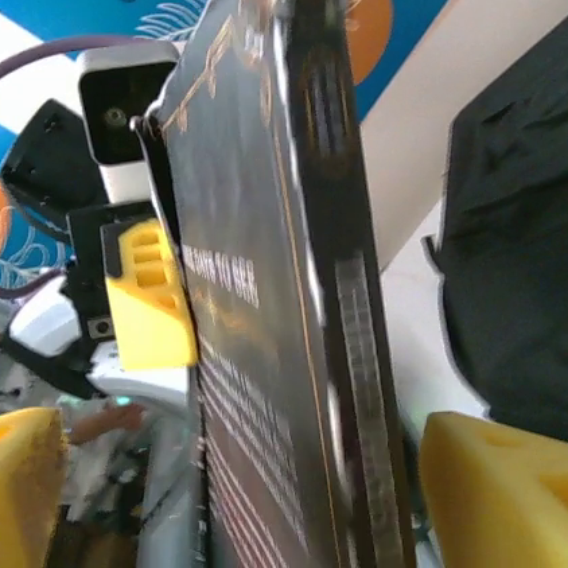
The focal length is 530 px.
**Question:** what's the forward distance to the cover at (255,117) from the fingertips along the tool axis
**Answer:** 0.7 centimeters

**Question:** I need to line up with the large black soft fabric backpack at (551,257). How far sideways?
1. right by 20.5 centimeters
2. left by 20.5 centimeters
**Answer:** 1. right by 20.5 centimeters

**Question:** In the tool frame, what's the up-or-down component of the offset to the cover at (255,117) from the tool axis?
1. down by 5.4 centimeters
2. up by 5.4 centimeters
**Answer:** 2. up by 5.4 centimeters

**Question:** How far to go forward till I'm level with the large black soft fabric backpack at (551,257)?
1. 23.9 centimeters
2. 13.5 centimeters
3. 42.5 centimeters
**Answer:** 1. 23.9 centimeters

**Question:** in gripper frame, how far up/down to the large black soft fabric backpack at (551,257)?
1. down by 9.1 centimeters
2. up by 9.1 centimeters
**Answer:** 1. down by 9.1 centimeters

